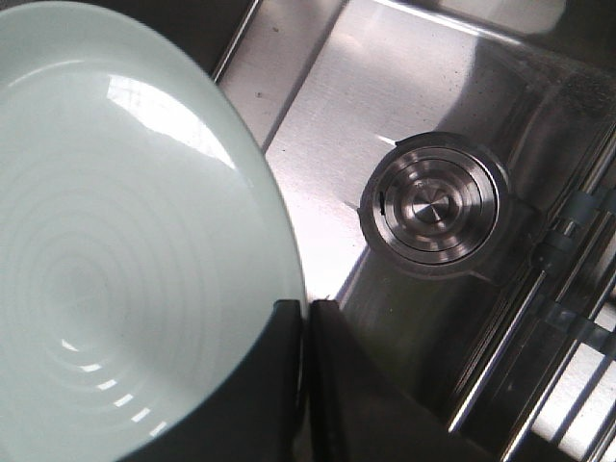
Prompt: Can you tell how far the spot at (419,161) is from the camera?
a) 457 mm b) 117 mm c) 903 mm d) 231 mm
Response: a)

Prompt: what depth is the spot at (293,189) at
a) 864 mm b) 500 mm
Response: b)

Prompt: distance from camera to the drain at (433,206)?
a) 450 mm b) 228 mm c) 887 mm d) 116 mm
Response: a)

Prompt: How far off is the spot at (356,253) from whoever took this picture?
a) 954 mm b) 1938 mm c) 231 mm d) 469 mm
Response: d)

